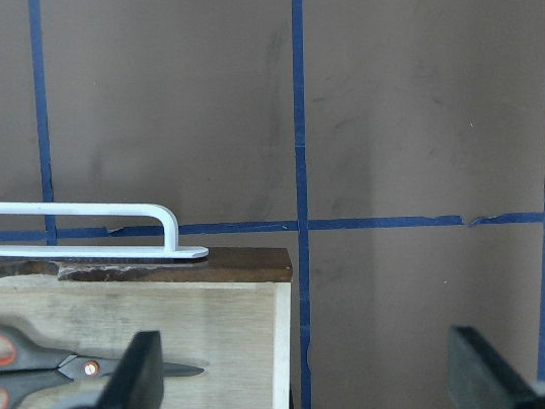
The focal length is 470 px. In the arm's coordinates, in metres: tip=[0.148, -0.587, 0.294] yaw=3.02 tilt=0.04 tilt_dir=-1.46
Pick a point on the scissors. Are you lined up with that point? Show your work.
Scissors: at (8, 367)
Spot straight below the gripper: (283, 210)
Error right in the image ≈ -0.207 m
Error up in the image ≈ -0.096 m
Image right, in the arm's axes = (cos(yaw), sin(yaw)) = (cos(3.02), sin(3.02)) = (-0.993, 0.121)
Image up, in the arm's axes = (-sin(yaw), cos(yaw)) = (-0.121, -0.993)
Move = error right * image right + error up * image up = -0.207 * (-0.993, 0.121) + (-0.096) * (-0.121, -0.993) = (0.217, 0.070) m
Target = tip + move = (0.148, -0.587) + (0.217, 0.070) = (0.365, -0.517) m
Length of the move = sqrt(0.217^2 + 0.070^2) = 0.228 m
Lined up (within 0.02 m)? 0.228 >= 0.02, so no
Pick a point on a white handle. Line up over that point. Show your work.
White handle: at (170, 249)
Spot straight below the gripper: (283, 210)
Error right in the image ≈ -0.077 m
Error up in the image ≈ -0.001 m
Image right, in the arm's axes = (cos(yaw), sin(yaw)) = (cos(3.02), sin(3.02)) = (-0.993, 0.121)
Image up, in the arm's axes = (-sin(yaw), cos(yaw)) = (-0.121, -0.993)
Move = error right * image right + error up * image up = -0.077 * (-0.993, 0.121) + (-0.001) * (-0.121, -0.993) = (0.077, -0.008) m
Target = tip + move = (0.148, -0.587) + (0.077, -0.008) = (0.225, -0.595) m
Length of the move = sqrt(0.077^2 + (-0.008)^2) = 0.077 m
Lined up before moving (within 0.02 m)? 0.077 >= 0.02, so no
